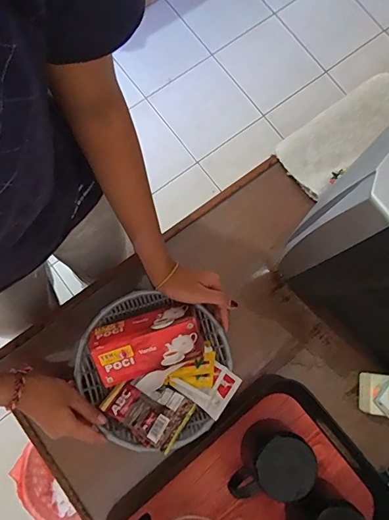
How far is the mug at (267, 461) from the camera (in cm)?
53.2
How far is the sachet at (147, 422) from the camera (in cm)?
55.9
